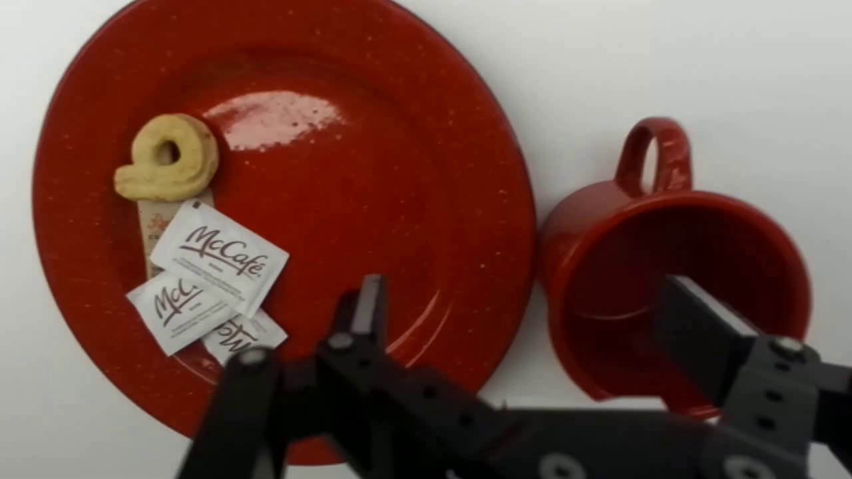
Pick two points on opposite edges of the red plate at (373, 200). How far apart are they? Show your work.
Real span ≈ 26.1 cm
Opposite edges: (36, 237), (523, 161)
Apparent span = √((523 − 36)² + (237 − 161)²) = 493 px
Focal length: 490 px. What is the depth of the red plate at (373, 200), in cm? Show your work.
Depth = focal length × real span / apparent span = 490 × 26.1 / 493 = 25.9 cm
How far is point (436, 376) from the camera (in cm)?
9.5
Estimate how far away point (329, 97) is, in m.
0.254
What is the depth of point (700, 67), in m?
0.240
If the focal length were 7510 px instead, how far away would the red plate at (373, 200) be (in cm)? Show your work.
Depth = focal length × real span / apparent span = 7510 × 26.1 / 493 = 397.6 cm
